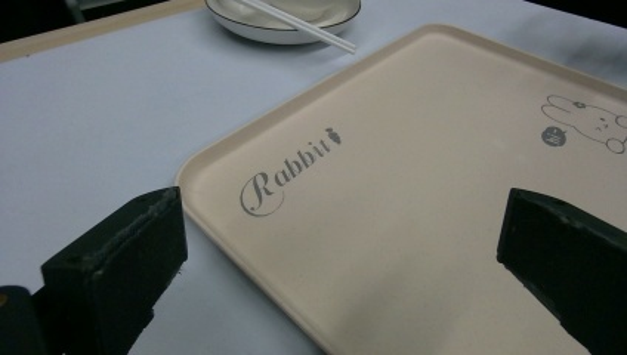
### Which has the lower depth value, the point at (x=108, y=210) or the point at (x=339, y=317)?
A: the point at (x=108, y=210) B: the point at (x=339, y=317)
B

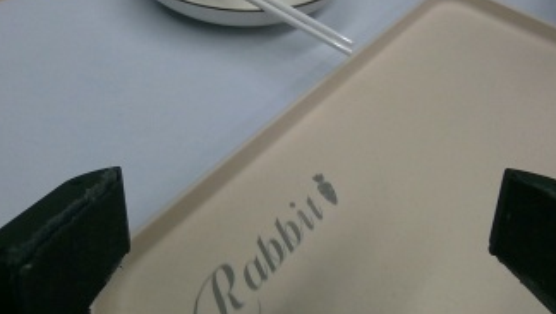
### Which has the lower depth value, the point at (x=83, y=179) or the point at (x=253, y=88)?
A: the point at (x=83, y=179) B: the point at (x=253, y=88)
A

